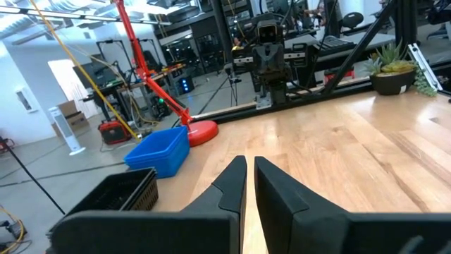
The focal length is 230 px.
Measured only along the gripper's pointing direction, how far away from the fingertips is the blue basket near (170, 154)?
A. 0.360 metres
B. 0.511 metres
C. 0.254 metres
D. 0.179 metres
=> A
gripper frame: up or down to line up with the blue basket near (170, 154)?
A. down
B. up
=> A
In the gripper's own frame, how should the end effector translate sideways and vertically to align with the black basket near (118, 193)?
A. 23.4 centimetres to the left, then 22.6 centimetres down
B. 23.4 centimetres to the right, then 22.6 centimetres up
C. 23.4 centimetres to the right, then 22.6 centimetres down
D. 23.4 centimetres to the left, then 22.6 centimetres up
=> A
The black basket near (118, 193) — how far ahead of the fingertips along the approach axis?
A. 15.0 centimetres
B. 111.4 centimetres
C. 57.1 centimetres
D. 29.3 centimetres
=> D
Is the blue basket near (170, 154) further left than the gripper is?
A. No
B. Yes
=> B
